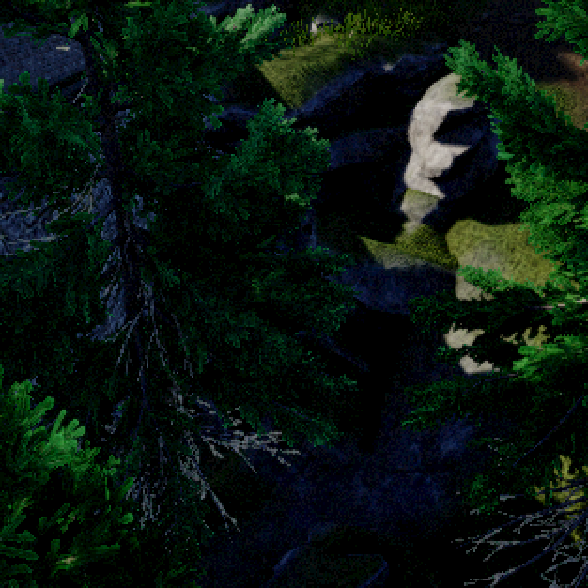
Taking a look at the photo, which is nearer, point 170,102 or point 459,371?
point 170,102

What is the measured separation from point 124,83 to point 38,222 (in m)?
6.70

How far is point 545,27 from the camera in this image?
18.0 ft

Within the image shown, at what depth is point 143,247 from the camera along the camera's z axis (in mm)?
7381

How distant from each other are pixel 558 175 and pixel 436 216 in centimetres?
790

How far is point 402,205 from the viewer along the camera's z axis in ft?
44.3

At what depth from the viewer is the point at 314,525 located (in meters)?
11.3

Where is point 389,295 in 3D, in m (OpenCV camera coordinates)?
(1.97, 0.02, 12.42)

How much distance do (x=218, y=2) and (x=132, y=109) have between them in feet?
47.1

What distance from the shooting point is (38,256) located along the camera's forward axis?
6.15 m

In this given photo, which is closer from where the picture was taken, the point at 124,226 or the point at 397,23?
the point at 124,226

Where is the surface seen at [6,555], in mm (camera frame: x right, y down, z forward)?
(-1398, 1264, 2956)

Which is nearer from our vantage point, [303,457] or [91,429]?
[91,429]

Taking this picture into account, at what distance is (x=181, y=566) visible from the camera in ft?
16.2

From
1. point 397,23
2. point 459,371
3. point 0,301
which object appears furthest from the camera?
point 397,23

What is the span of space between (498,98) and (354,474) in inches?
336

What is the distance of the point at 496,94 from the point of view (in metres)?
4.88

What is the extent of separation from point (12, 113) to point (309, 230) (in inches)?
398

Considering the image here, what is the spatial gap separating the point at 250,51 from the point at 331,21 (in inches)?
387

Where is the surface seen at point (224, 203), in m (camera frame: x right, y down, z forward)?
(-0.68, -0.89, 5.83)

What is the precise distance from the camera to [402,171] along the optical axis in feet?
46.0

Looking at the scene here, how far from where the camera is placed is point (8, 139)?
5446 millimetres

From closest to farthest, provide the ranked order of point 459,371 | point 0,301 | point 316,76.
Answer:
1. point 0,301
2. point 459,371
3. point 316,76
